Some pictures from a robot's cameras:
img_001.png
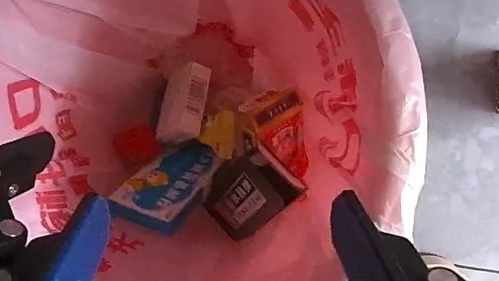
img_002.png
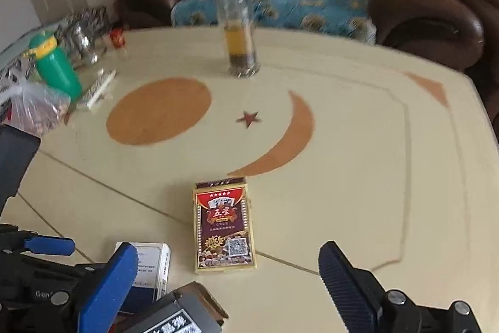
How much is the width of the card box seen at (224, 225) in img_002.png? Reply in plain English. The card box seen at (224, 225) in img_002.png has a width of 2.2 inches.
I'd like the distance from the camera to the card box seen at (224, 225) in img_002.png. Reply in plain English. The image puts the card box seen at (224, 225) in img_002.png at a depth of 10.1 inches.
